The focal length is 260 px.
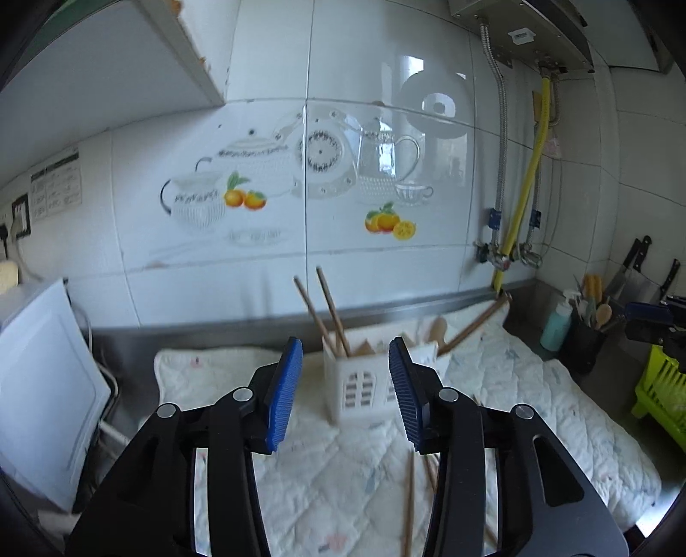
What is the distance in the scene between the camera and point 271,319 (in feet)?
1.46

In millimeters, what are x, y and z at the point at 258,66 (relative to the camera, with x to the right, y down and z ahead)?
(-131, -318, 288)

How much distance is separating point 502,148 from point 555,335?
18.07 inches

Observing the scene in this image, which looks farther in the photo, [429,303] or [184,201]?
[429,303]

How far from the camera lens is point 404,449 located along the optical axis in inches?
12.45

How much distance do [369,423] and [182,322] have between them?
361mm

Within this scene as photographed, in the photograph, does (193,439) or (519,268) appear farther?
(519,268)

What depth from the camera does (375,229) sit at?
44.5 cm

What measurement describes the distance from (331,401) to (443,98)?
54.8 centimetres

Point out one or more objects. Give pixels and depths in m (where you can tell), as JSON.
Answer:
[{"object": "quilted white mat", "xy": [335, 471], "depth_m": 0.283}, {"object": "green rack", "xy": [660, 398]}, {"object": "wooden spoon", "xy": [437, 330], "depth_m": 0.399}, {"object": "white appliance", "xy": [38, 377]}, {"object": "white slotted utensil holder", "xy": [365, 385], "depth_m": 0.330}]

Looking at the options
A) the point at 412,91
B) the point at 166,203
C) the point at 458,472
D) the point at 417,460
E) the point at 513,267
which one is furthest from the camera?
the point at 513,267

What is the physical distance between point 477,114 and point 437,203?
0.22 metres

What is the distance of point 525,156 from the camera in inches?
18.92

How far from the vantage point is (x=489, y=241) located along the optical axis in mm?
532

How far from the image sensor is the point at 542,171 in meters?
0.52

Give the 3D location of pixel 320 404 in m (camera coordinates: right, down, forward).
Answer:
(-0.042, 0.210, 0.399)

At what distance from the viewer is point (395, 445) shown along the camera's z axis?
32.4 cm

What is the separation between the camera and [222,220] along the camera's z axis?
366 millimetres
